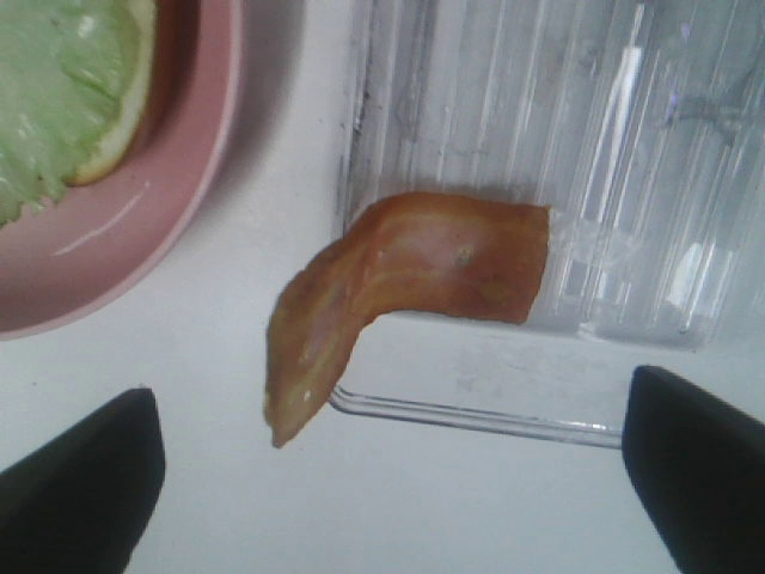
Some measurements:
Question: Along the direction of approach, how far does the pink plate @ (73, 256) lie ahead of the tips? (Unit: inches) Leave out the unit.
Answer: 3.7

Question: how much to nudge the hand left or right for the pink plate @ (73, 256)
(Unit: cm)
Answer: 10.3 to the left

